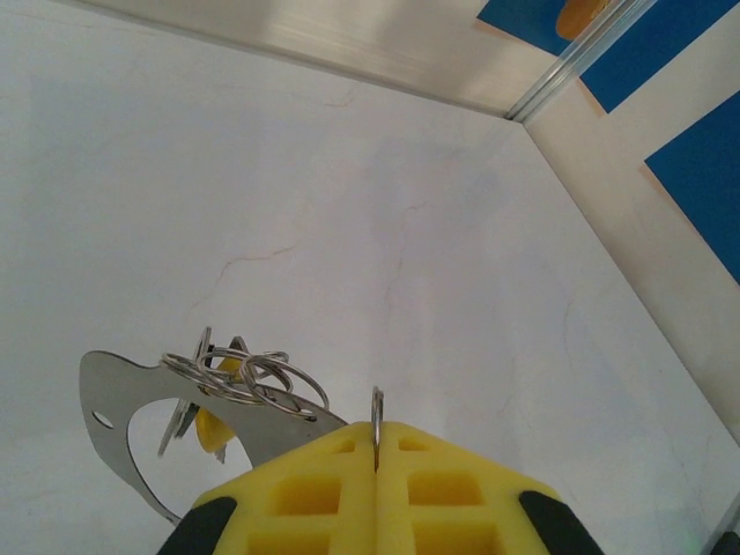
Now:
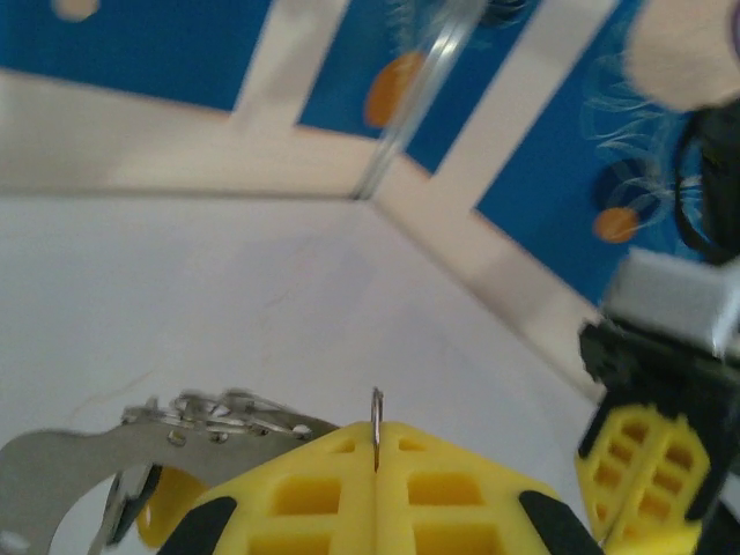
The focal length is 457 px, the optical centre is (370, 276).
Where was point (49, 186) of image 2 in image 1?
[223, 34]
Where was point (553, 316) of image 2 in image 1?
[697, 305]
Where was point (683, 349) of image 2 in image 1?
out of view
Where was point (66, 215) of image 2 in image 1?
[235, 68]
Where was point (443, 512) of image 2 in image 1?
on the gripper
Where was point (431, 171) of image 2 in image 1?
[608, 107]
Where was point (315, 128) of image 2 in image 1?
[493, 28]
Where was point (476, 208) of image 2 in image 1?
[649, 162]
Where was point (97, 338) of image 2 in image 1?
[249, 200]
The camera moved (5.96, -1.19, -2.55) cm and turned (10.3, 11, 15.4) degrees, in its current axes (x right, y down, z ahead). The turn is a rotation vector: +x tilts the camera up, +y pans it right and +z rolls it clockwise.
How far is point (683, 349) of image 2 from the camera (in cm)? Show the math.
Same point in image 1: out of view, so can't triangulate
Depth by eye ≈ 20.0 cm
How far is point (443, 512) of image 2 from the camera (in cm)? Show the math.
Same point in image 1: it moves with the camera, so can't triangulate
Depth by eye ≈ 6.0 cm
